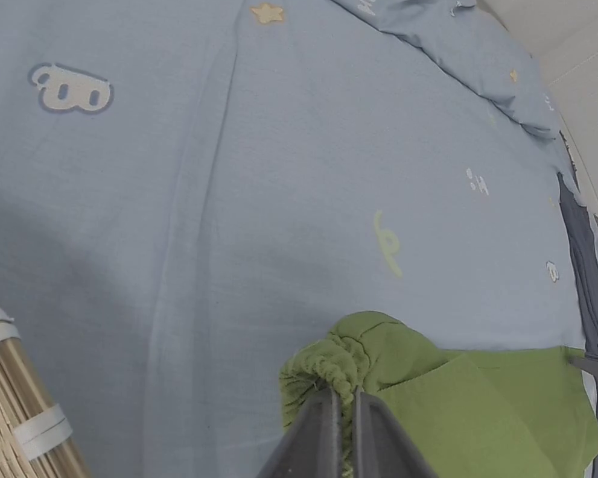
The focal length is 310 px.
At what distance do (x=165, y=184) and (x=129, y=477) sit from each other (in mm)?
143

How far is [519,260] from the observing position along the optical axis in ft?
1.129

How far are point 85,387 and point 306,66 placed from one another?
0.275 metres

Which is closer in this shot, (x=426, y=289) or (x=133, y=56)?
(x=133, y=56)

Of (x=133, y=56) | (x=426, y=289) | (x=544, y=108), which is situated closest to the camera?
(x=133, y=56)

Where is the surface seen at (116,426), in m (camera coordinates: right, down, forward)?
(-0.081, 0.080, 0.115)

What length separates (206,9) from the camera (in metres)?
0.221

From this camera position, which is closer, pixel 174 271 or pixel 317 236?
pixel 174 271

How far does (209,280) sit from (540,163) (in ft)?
2.376

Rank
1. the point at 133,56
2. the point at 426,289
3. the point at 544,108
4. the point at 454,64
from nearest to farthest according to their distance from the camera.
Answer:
the point at 133,56 < the point at 426,289 < the point at 454,64 < the point at 544,108

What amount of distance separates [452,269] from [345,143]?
0.149 m

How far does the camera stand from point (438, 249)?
0.260m

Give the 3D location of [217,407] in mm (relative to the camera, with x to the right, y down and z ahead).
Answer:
(-41, 80, 140)

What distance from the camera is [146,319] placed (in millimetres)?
139

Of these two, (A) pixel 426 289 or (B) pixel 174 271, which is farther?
(A) pixel 426 289

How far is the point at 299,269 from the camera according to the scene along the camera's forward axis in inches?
7.39

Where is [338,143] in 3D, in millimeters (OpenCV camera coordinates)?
(31, -76, 242)

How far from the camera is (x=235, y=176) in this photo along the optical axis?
0.615ft

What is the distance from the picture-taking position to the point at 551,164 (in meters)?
0.598

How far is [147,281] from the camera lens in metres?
0.145

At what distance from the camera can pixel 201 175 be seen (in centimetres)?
17.6

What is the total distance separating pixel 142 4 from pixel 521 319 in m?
0.480
